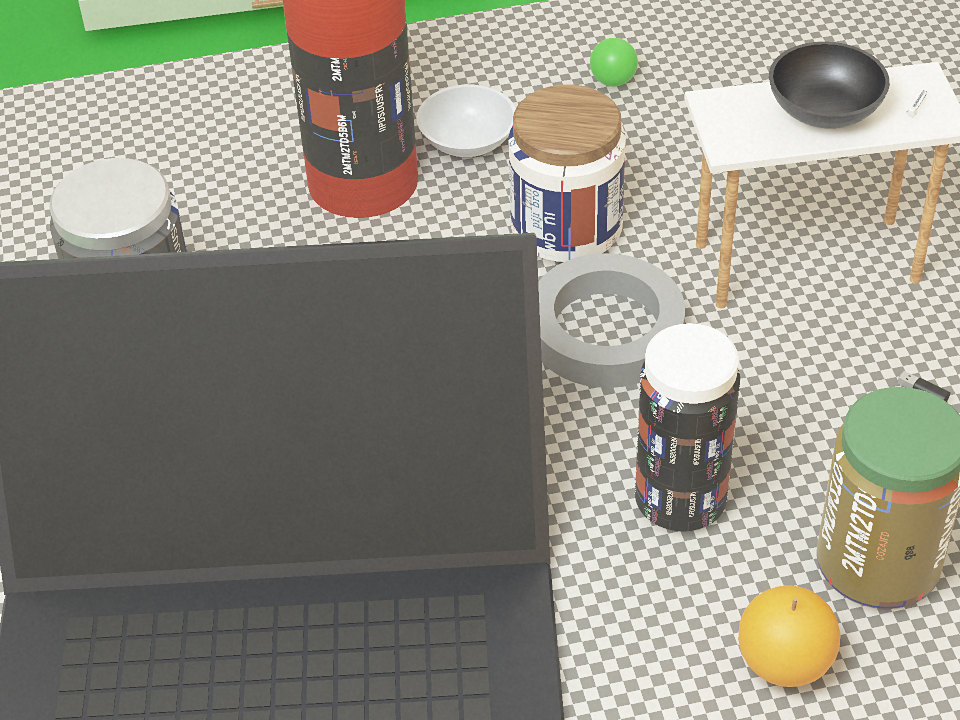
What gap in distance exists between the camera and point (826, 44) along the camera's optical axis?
49.46 inches

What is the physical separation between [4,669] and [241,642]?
0.147 metres

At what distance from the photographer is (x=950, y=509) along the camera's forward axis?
1.075 meters

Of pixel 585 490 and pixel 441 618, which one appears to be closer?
pixel 441 618

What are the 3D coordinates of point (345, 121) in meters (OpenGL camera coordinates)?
(-0.099, 0.176, -1.333)

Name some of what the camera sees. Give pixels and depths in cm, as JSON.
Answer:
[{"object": "jar", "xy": [686, 426], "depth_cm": 110.2}]

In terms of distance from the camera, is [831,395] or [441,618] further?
[831,395]

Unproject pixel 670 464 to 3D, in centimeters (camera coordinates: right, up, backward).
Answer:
(12.0, -6.6, -113.2)

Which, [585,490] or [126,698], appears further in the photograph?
[585,490]

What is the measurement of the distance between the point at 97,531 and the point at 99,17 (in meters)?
2.017

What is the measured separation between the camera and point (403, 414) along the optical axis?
1.127 m

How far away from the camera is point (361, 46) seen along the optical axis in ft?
4.215

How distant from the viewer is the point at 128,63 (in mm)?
2984

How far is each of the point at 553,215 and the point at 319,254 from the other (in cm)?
27.4

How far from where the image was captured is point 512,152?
1312 millimetres

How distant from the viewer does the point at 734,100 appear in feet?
4.132

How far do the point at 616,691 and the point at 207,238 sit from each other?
20.00 inches

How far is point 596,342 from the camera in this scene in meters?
1.305
